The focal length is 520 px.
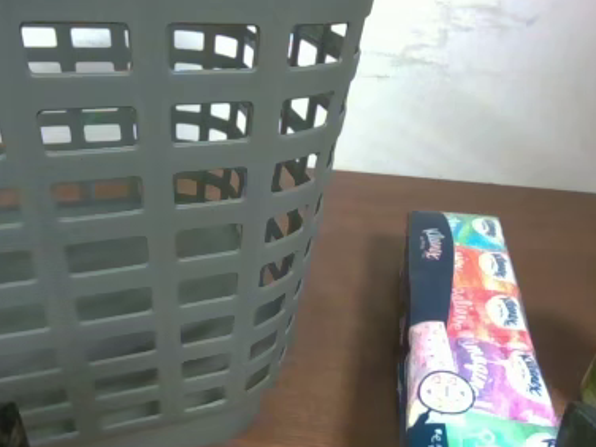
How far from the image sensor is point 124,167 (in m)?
0.158

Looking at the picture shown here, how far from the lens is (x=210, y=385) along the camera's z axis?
0.772 ft

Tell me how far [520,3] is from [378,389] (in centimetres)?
42.7

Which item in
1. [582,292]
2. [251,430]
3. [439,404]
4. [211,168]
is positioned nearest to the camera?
[211,168]

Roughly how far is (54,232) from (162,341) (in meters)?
0.066

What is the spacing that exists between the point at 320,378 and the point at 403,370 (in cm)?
5.7

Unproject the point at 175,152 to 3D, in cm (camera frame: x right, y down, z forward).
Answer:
(-3.8, -2.2, 15.9)

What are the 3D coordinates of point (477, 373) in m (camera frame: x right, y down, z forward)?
(0.092, 0.077, 0.260)

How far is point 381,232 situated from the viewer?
50.0cm

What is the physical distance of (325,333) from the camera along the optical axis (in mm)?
365

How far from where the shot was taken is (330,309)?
389 mm

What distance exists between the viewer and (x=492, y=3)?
0.532 metres

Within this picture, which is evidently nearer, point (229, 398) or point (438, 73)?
point (229, 398)

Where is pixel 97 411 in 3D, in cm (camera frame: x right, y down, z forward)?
(-8.9, 8.4, 22.5)

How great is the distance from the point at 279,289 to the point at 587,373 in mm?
228

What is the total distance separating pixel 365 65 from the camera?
56.6 centimetres

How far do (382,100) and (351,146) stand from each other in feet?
0.211

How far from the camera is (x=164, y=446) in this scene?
10.25 inches

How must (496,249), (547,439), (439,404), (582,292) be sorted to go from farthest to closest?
(582,292) → (496,249) → (439,404) → (547,439)

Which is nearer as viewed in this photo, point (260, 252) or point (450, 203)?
point (260, 252)

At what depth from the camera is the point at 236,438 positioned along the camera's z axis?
283 millimetres

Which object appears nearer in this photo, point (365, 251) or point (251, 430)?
point (251, 430)

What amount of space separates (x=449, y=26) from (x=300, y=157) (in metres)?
0.432
